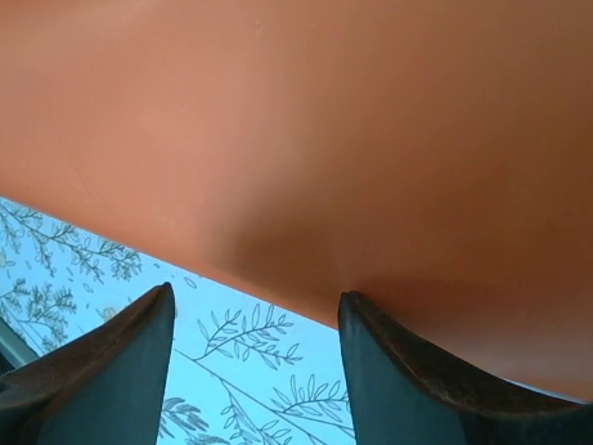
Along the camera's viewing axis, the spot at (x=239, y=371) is 0.201m out.
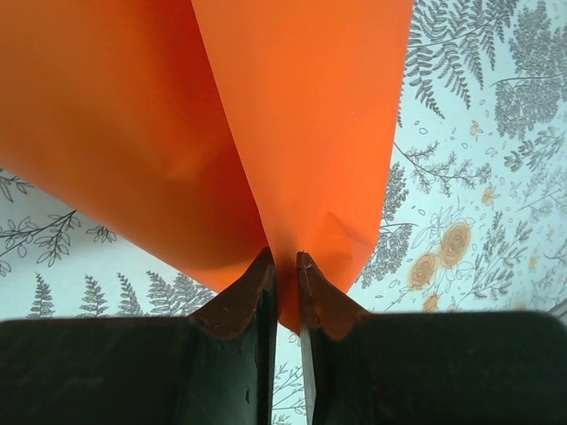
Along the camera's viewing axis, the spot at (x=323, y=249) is 0.181m out.
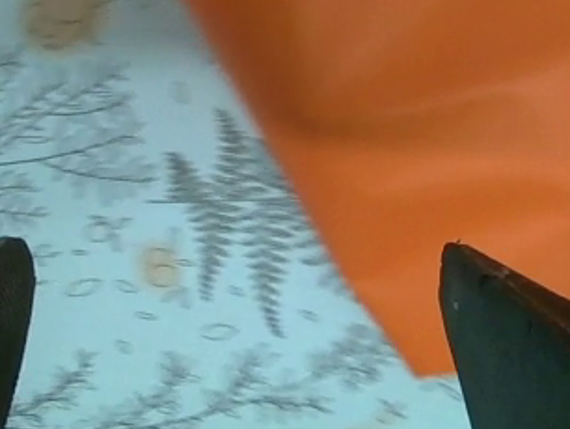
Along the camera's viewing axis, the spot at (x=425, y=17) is 0.203m out.
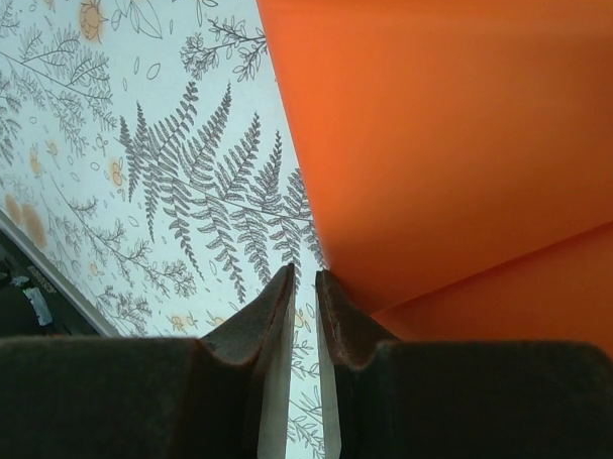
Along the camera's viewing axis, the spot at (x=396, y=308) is 0.143m out.
